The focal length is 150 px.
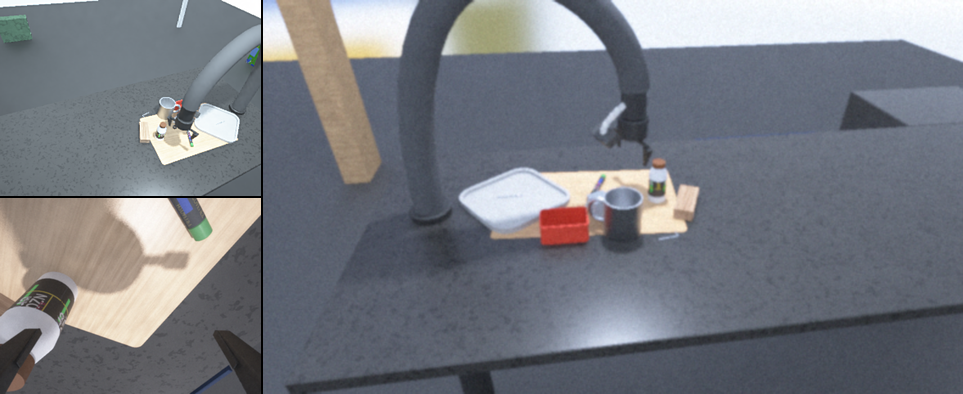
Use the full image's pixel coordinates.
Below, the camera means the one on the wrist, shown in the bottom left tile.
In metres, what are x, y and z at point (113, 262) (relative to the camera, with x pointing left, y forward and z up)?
(0.018, 0.156, 0.035)

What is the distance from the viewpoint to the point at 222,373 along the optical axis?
988 mm

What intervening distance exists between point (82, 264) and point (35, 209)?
59 millimetres

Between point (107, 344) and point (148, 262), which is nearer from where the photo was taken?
point (148, 262)

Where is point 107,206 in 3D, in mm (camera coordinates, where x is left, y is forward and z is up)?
(20, 129, 75)

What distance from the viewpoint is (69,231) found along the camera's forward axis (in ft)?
0.455

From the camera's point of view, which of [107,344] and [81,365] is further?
[81,365]

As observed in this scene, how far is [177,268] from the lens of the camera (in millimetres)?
163

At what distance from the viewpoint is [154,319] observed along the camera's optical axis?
20.2 centimetres

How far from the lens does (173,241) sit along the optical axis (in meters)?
0.147

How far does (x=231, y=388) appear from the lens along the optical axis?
2.102m

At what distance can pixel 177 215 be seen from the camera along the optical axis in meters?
0.135

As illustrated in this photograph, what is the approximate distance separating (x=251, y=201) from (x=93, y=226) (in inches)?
5.42

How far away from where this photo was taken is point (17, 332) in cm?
9.7

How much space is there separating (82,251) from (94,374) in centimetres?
22.1

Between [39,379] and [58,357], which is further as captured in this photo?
[39,379]

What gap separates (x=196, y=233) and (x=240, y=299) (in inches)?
4.55

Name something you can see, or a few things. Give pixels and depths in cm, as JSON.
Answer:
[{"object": "bottle", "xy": [41, 313], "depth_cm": 11.2}]
